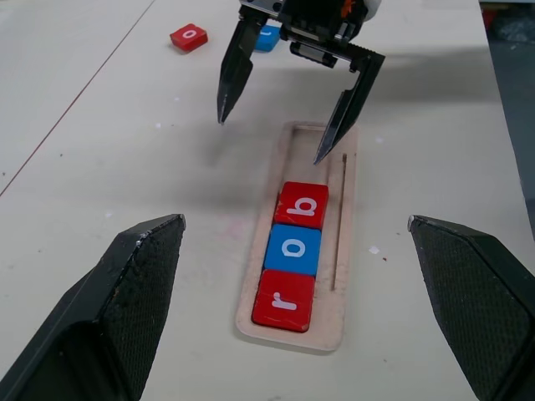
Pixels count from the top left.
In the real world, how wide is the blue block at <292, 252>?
roughly 0.030 m

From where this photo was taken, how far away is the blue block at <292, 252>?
0.196 m or so.

